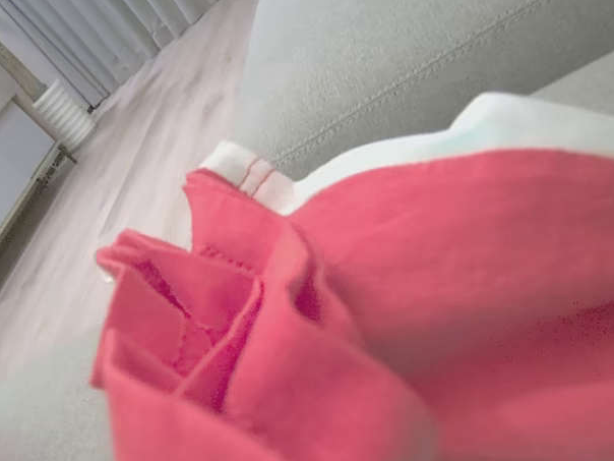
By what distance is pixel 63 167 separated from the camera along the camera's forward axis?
3182mm

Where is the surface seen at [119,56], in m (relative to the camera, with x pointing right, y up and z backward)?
(-1.374, 1.268, -3.765)

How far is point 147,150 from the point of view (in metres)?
2.19

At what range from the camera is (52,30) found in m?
3.64

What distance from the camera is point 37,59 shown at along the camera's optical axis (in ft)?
11.70

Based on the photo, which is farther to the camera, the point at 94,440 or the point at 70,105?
the point at 70,105

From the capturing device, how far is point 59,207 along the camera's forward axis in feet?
8.25

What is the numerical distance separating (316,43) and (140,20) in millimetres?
3492

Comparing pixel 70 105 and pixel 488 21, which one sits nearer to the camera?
pixel 488 21

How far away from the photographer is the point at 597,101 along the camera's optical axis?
0.835ft

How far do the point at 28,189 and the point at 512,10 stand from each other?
104.96 inches

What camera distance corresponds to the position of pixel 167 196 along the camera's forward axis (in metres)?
1.66

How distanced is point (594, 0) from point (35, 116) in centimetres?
302.8

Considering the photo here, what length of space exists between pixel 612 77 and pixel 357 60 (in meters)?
0.28

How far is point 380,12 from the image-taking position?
535mm

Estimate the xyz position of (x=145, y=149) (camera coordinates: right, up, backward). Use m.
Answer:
(-0.707, 0.359, -2.216)

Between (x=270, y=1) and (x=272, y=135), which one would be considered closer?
(x=272, y=135)
